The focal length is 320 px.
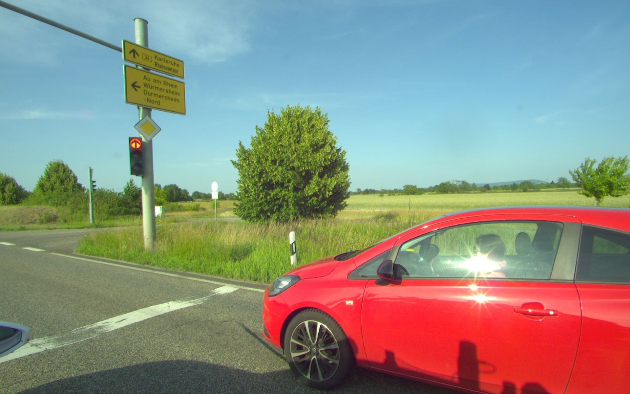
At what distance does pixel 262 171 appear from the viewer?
58.0 feet

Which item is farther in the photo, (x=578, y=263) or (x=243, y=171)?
(x=243, y=171)

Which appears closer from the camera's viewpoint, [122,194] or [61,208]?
[61,208]

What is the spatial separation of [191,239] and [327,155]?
33.6 ft

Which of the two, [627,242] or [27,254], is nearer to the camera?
[627,242]

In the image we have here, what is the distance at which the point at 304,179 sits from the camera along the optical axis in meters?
18.0

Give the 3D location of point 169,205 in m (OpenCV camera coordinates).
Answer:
(-30.68, 0.45, 67.89)

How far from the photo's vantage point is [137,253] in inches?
359

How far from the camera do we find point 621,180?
20.0 meters

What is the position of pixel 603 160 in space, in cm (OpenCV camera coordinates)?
(1858, -262, 2075)

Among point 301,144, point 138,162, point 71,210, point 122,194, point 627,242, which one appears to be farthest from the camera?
point 122,194

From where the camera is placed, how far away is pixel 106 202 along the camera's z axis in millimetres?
28469

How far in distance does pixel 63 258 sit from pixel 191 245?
159 inches

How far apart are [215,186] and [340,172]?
8.20 meters

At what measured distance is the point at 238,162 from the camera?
1913 cm

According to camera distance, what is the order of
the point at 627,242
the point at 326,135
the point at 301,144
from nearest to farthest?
1. the point at 627,242
2. the point at 301,144
3. the point at 326,135

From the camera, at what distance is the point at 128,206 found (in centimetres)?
2999

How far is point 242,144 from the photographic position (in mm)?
18668

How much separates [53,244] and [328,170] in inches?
518

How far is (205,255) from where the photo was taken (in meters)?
8.48

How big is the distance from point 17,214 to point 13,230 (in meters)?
8.58

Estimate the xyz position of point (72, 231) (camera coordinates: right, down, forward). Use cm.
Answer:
(-1377, 154, 1822)

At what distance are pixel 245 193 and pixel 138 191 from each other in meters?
18.7
